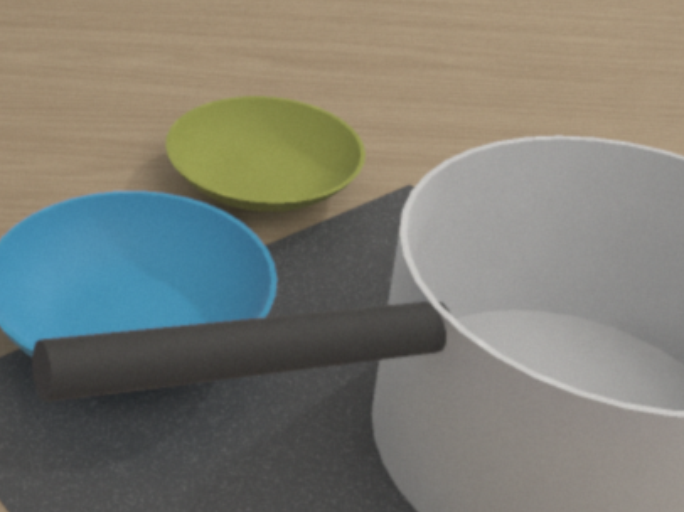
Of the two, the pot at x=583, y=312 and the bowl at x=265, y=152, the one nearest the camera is the pot.
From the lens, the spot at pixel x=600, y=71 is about 90.2 cm away.
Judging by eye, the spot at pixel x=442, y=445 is 48.3 cm from the camera.
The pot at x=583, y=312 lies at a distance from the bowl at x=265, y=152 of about 24.0 cm.
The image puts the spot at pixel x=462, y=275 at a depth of 60.9 cm.
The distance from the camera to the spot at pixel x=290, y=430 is 54.9 cm.
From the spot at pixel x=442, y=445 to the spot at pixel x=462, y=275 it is 14.6 cm.
